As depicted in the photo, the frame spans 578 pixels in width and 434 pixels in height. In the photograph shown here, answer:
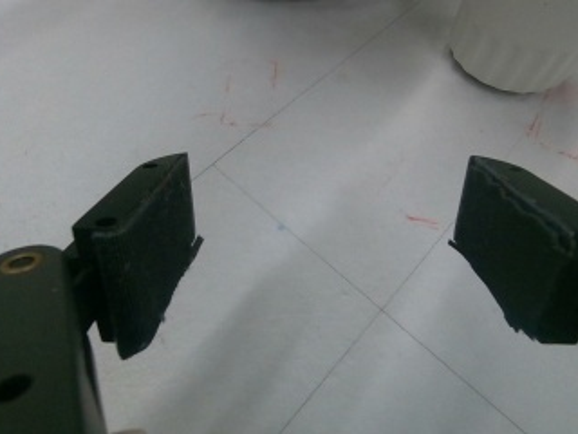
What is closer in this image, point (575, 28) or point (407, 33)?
point (575, 28)

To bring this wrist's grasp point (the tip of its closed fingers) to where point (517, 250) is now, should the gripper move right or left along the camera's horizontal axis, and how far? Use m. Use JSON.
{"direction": "right", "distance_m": 0.041}

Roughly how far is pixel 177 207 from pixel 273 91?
11.1 centimetres

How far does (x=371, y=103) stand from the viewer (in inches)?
7.43

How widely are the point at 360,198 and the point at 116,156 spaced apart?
4.24 inches

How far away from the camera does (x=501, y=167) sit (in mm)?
93

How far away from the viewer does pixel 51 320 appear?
0.06m

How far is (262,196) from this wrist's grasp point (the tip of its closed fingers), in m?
0.06

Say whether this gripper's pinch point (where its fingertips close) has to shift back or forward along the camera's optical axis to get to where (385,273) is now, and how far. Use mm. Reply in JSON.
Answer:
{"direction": "forward", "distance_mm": 41}

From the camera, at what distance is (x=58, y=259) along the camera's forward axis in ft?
0.25

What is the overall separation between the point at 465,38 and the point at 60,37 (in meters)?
0.21

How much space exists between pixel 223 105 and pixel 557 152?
6.14 inches

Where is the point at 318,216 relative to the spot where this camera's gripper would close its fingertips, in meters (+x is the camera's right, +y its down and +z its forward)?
(0.004, 0.004, 0.053)

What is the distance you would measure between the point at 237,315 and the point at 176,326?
0.071 feet

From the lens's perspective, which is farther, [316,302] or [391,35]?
[391,35]

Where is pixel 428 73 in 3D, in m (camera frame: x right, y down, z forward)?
(0.072, -0.074, 0.199)

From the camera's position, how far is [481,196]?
9.3 centimetres

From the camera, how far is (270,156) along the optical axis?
17.4 centimetres

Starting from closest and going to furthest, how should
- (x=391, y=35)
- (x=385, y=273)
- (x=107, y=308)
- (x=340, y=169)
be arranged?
(x=107, y=308) → (x=385, y=273) → (x=340, y=169) → (x=391, y=35)

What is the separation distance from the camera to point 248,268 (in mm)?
150

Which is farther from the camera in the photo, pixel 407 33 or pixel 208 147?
pixel 407 33

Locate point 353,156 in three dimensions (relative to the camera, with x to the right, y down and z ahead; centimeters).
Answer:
(2.9, -2.7, 17.5)

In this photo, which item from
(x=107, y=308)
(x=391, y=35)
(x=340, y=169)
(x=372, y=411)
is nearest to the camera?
(x=107, y=308)

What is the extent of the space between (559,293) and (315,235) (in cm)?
9.4

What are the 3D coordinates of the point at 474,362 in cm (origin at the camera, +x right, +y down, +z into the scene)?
(6.4, 5.0, 13.4)

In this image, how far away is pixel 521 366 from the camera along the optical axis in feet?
0.44

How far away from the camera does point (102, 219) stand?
7.9 centimetres
